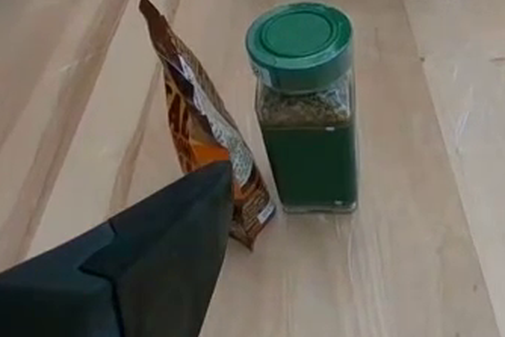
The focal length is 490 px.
(1) Moving left or right — which one takes the gripper toward the green-lidded spice jar @ x=304, y=109?
Solution: Left.
(2) fingertips past the green-lidded spice jar @ x=304, y=109 after moving the gripper 20 cm forward?
Solution: Yes.
(3) Hey, the gripper's getting a bit close to the orange-brown packet @ x=201, y=130 — which way should it scoot sideways to line up?
Solution: Left.
